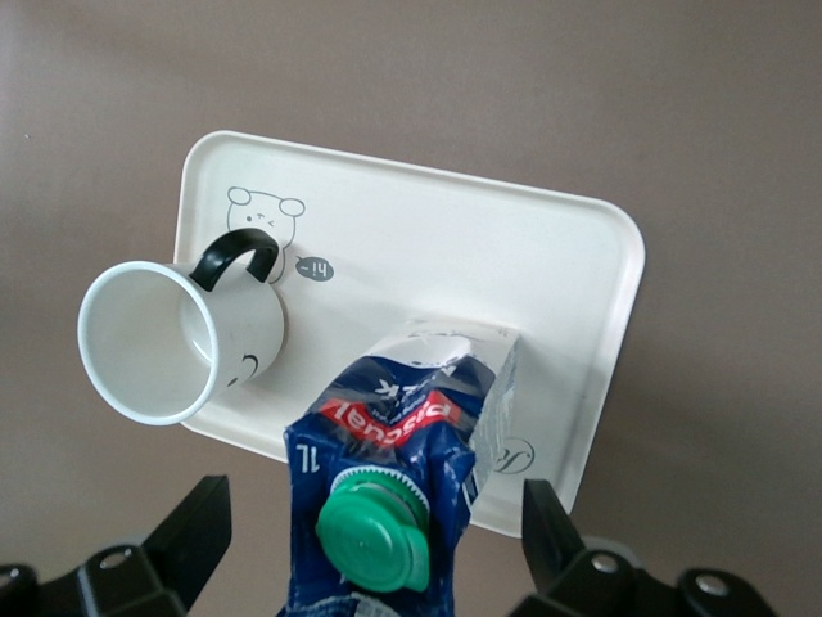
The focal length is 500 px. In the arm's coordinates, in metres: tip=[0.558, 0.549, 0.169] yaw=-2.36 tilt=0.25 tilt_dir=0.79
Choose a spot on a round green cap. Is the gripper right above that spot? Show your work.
Round green cap: at (373, 526)
Spot straight below the gripper: (381, 491)
Offset right in the picture ≈ 0.007 m
Offset up in the picture ≈ 0.006 m (measured in the arm's xy plane; from this camera angle, the point appears below the landing spot)
Picture right, in the arm's axes = (cos(yaw), sin(yaw)) = (cos(-2.36), sin(-2.36)) = (-0.710, -0.704)
Picture up, in the arm's axes = (-sin(yaw), cos(yaw)) = (0.704, -0.710)
Move = offset right × picture right + offset up × picture up = 0.007 × (-0.710, -0.704) + 0.006 × (0.704, -0.710) = (-0.001, -0.009) m
New position = tip + move = (0.558, 0.549) + (-0.001, -0.009) = (0.557, 0.540) m
Length of the move = √((-0.001)² + (-0.009)²) = 0.009 m
Lined up (within 0.02 m)? 0.009 < 0.02, so yes
